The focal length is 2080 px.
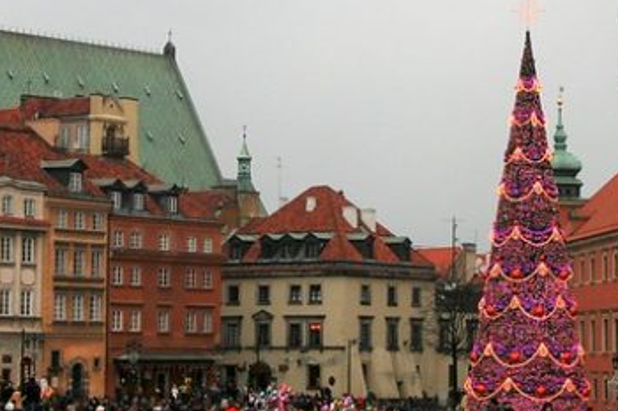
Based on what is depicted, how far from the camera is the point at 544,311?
69000 mm

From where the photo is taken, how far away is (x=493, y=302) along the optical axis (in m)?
69.8

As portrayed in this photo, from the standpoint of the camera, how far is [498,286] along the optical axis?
230 feet

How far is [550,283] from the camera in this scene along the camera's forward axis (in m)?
69.3

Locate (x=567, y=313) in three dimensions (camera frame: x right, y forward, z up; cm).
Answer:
(863, 6942, -359)

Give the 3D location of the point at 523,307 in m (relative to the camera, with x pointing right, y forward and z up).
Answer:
(7.12, 69.08, -3.40)

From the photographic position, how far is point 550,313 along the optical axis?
68998 mm

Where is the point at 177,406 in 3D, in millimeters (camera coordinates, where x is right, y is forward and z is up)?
(-3491, 55634, -5342)

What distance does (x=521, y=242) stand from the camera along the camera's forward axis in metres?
69.3

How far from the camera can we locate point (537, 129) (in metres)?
68.9

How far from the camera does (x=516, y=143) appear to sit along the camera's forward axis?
227 ft

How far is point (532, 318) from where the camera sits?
2712 inches

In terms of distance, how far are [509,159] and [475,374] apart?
7.25 metres

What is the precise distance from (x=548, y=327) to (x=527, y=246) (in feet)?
9.12

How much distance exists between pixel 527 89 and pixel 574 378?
983cm
